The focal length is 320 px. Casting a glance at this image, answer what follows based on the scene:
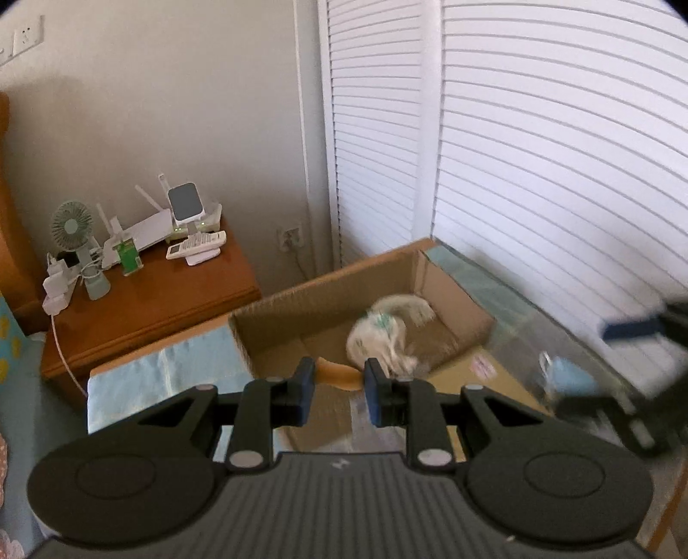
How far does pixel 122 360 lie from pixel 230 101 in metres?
0.688

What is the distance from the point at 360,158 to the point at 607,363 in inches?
26.94

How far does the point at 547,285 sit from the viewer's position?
1.223 ft

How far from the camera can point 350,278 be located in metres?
0.345

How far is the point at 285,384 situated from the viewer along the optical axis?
10.4cm

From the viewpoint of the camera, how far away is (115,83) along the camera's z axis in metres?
0.511

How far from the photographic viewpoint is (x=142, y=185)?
0.690m

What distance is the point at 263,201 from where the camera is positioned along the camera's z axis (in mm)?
911

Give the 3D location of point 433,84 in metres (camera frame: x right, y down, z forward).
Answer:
(0.143, -0.316, 0.407)

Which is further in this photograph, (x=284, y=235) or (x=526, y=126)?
(x=284, y=235)

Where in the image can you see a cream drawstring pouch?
(383, 336)

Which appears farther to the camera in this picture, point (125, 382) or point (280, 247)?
point (280, 247)

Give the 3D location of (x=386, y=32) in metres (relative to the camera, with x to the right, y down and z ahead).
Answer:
(0.091, -0.500, 0.473)

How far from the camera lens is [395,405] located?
0.315 feet

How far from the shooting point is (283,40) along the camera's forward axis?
663mm

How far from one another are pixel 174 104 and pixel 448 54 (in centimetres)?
64.7

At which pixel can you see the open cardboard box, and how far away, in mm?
(301, 310), 334 mm

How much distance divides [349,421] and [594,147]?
37.9cm

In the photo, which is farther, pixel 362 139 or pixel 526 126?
pixel 362 139
